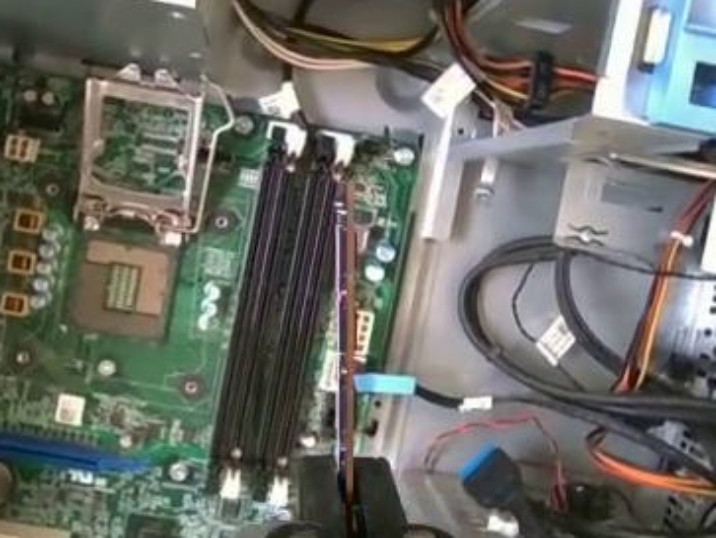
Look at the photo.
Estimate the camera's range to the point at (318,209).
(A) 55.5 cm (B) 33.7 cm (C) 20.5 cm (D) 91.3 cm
B
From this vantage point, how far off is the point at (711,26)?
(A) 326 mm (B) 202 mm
B
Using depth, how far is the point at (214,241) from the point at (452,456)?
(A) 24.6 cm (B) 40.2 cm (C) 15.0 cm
C
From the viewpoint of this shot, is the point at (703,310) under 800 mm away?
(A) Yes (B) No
A
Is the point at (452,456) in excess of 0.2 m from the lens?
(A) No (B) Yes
B
